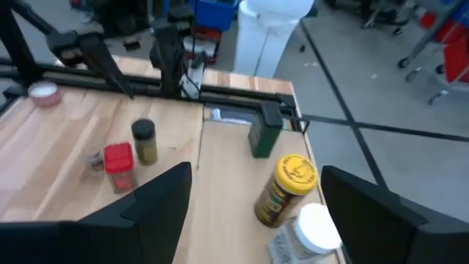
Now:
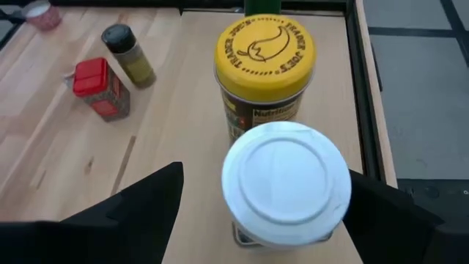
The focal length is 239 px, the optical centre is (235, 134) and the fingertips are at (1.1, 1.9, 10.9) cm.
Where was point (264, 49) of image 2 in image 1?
[300, 172]
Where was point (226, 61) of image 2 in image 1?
[285, 177]
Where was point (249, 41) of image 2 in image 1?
[293, 168]
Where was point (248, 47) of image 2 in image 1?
[293, 170]
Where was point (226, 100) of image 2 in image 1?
[278, 192]
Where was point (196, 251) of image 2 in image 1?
out of view
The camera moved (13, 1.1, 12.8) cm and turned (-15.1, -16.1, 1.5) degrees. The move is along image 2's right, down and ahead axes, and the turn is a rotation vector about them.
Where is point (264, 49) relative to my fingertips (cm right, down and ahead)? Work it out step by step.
Match in image 1: (300, 172)
Lens distortion: small
Without the rotation = (300, 172) rotated by (15.1, 16.1, -1.5) degrees = (380, 106)
Disparity in x = 380 - 264 = 116 px
Pixels from centre = 380 - 235 = 145 px
Depth = (focal length * move right - pixels from centre * move ahead) / disparity = (239 * 13 - 145 * 12.8) / 116 = (3107 - 1856) / 116 = 1251 / 116 = 10.8 cm
Right of the camera = (x - centre x) * depth / focal length = (264 - 235) * 10.8 / 239 = 1.3 cm
Down from the camera = (y - centre y) * depth / focal length = (49 - 134) * 10.8 / 239 = -3.8 cm
Offset = (right, down, depth) - fingertips = (1.3, -3.8, 10.8) - (1.1, 1.9, 10.9) = (0.2, -5.7, -0.1) cm
Between the fingers? no
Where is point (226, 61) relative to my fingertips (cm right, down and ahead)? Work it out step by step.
Match in image 1: (285, 177)
Lens distortion: small
Without the rotation = (285, 177) rotated by (15.1, 16.1, -1.5) degrees = (361, 112)
Disparity in x = 361 - 226 = 135 px
Pixels from centre = 361 - 235 = 126 px
Depth = (focal length * move right - pixels from centre * move ahead) / disparity = (239 * 13 - 126 * 12.8) / 135 = (3107 - 1612.8) / 135 = 1494.2 / 135 = 11.1 cm
Right of the camera = (x - centre x) * depth / focal length = (226 - 235) * 11.1 / 239 = -0.4 cm
Down from the camera = (y - centre y) * depth / focal length = (61 - 134) * 11.1 / 239 = -3.4 cm
Offset = (right, down, depth) - fingertips = (-0.4, -3.4, 11.1) - (1.1, 1.9, 10.9) = (-1.5, -5.3, 0.2) cm
Between the fingers? no
